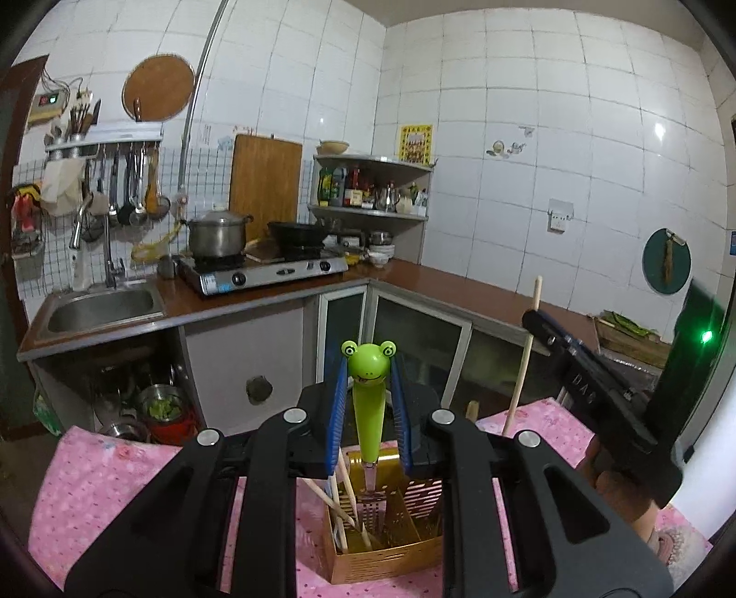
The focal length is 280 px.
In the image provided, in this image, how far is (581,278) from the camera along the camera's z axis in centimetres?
120.6

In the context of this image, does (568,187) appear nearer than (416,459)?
No

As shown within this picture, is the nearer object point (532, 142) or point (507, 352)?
point (507, 352)

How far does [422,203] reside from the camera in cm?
170.2

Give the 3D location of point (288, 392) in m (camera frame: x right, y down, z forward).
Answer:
(-0.388, 0.481, 1.290)

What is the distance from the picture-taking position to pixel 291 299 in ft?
3.780

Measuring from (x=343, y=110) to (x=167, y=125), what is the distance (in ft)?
3.826

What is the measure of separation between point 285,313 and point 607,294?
1.615 m

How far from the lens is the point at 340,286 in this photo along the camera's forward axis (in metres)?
1.263

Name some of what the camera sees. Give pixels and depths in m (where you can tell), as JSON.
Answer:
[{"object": "green frog-head handle", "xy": [369, 390]}, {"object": "L-shaped kitchen counter", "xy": [461, 284], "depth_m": 1.482}, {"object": "gold slotted utensil holder", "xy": [391, 547]}, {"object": "gas stove", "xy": [261, 271], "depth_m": 1.012}, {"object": "sink", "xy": [100, 307]}, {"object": "pink flowered cloth", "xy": [115, 482]}]

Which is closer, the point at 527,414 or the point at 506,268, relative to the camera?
the point at 527,414

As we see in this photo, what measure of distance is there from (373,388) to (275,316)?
1.068 metres

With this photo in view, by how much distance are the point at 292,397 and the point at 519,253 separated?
1.439m

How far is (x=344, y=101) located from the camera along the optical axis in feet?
5.312

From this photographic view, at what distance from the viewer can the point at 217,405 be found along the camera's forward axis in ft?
3.168

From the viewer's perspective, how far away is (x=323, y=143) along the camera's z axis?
1.539 metres

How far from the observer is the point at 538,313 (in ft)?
0.633

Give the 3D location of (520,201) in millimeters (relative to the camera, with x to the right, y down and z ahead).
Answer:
(848, -513, 1366)
